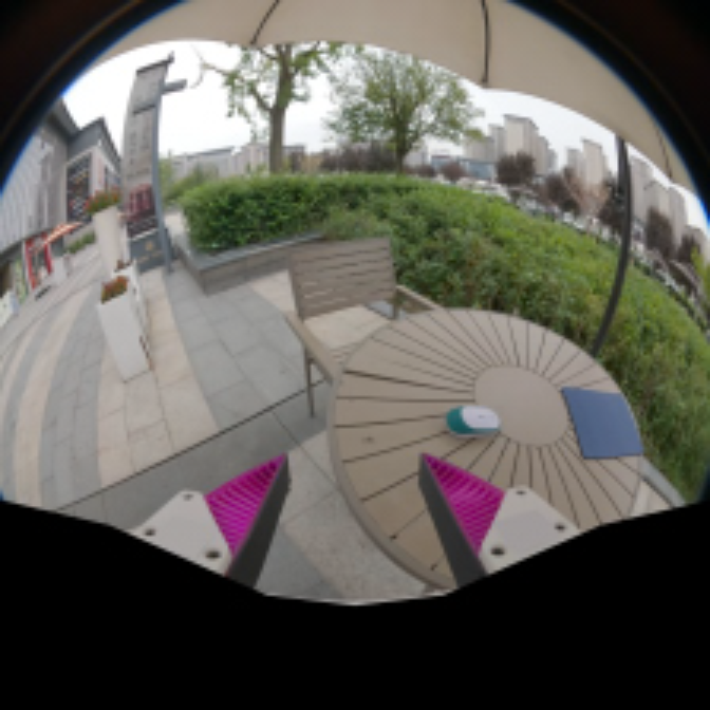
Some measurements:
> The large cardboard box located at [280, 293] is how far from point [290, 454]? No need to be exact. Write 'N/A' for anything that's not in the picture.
N/A
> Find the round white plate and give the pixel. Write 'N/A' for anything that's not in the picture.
N/A
